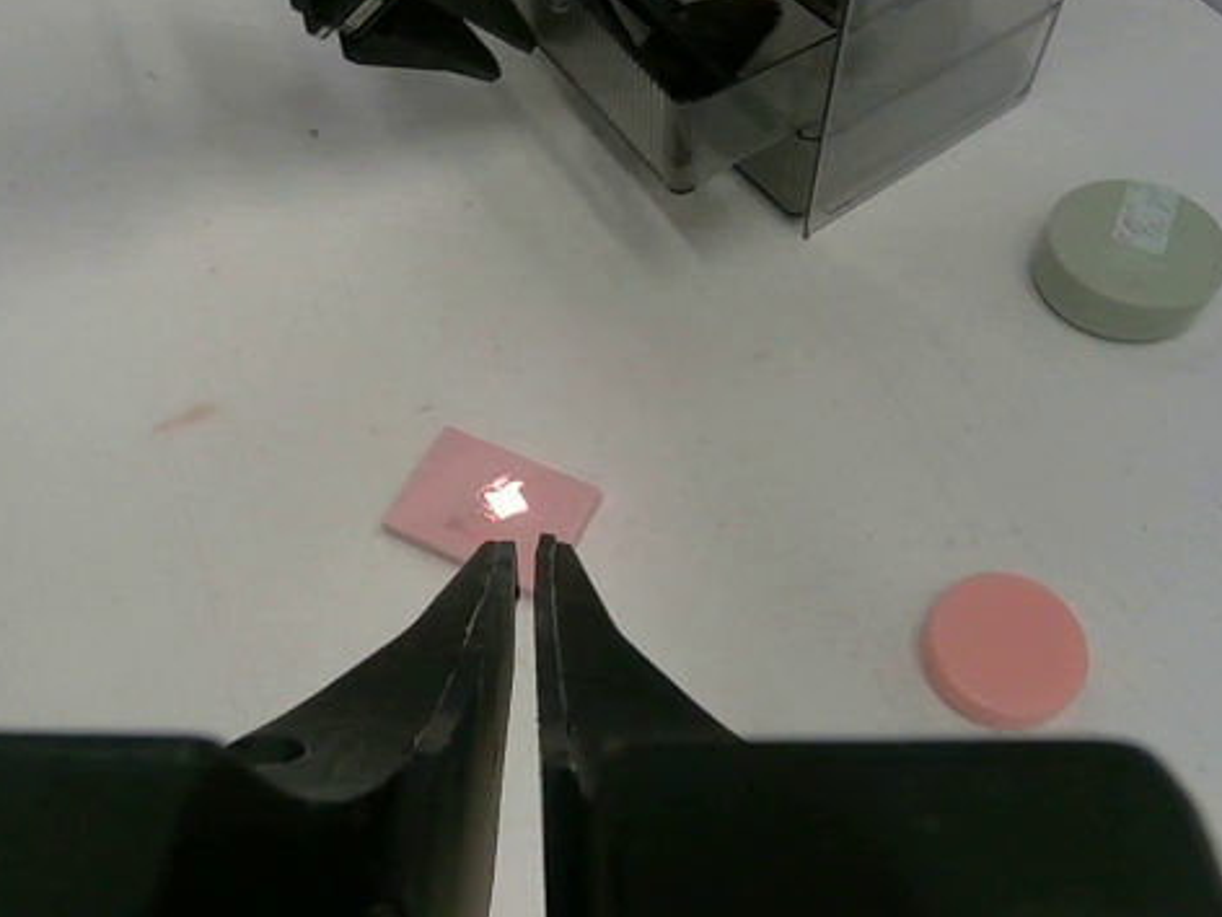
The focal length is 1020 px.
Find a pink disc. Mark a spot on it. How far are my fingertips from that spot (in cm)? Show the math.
Where the fingertips would meet: pixel (524, 568), depth ≈ 14.9 cm
Pink disc: pixel (1008, 659), depth ≈ 35.8 cm
Ahead = object depth - fingertip depth = 35.8 - 14.9 = 20.9 cm
Right of the fingertips ≈ 16.2 cm
Down from the fingertips ≈ 5.6 cm
Distance = √(ahead² + right² + down²) = √(20.9² + 16.2² + 5.6²) = 27.0 cm
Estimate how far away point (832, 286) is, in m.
0.473
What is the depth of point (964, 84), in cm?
48.1
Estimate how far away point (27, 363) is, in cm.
47.5
